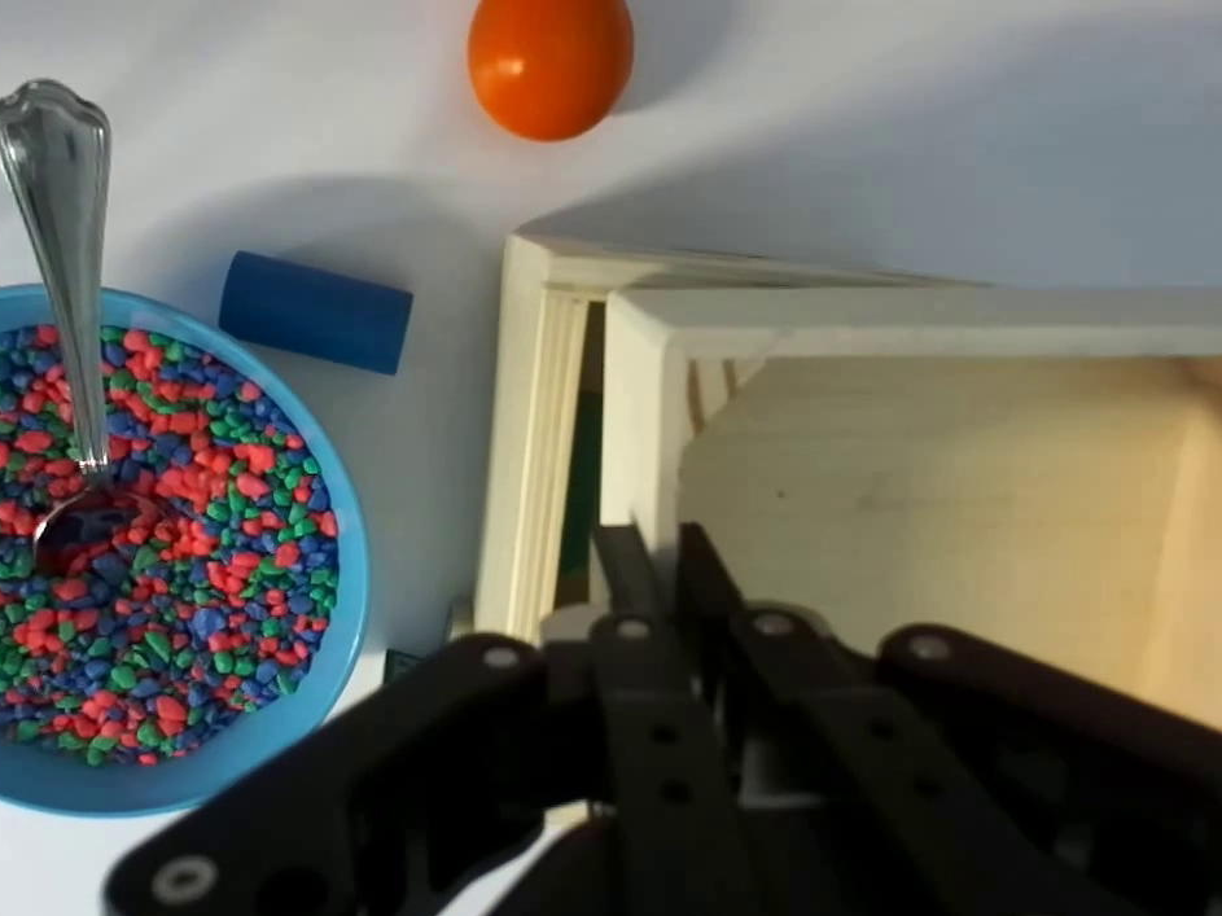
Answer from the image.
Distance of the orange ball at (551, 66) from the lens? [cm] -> 28.1
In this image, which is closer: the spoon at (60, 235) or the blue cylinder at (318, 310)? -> spoon
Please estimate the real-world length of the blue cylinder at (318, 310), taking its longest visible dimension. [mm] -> 60
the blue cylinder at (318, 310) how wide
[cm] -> 2.9
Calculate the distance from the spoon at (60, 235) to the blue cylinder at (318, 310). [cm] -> 9.6
